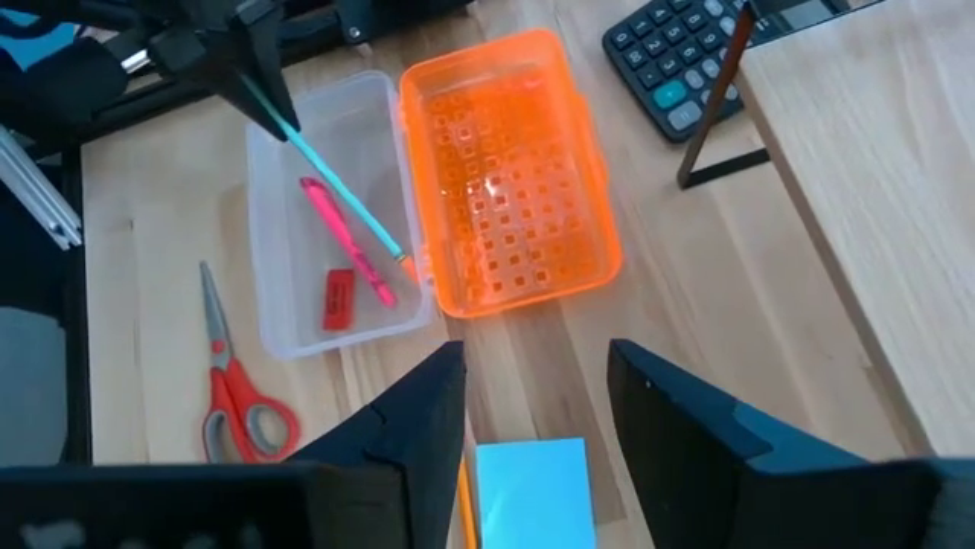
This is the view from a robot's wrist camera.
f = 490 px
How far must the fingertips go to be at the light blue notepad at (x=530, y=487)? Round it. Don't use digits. twenty-six centimetres
